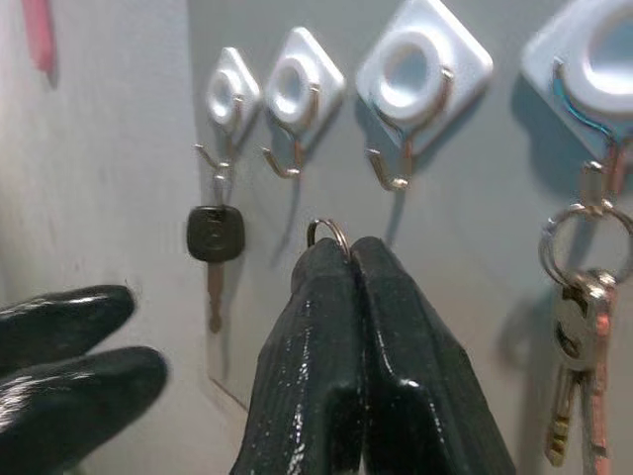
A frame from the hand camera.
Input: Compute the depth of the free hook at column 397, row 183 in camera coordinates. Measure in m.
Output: around 0.149 m
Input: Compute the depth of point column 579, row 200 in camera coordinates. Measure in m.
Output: around 0.106 m
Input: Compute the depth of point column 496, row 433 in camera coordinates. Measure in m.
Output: around 0.057 m
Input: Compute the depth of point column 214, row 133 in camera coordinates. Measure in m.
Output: around 0.246 m
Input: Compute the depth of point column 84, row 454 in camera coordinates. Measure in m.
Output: around 0.110 m
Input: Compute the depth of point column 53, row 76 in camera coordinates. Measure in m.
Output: around 0.528 m
